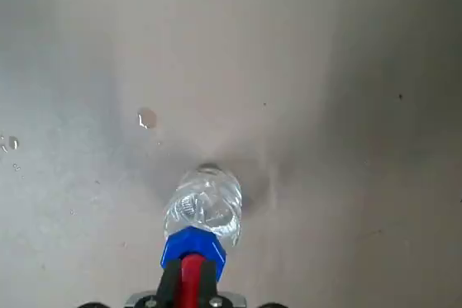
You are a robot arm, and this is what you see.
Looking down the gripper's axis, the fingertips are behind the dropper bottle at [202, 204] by 2.3 inches.
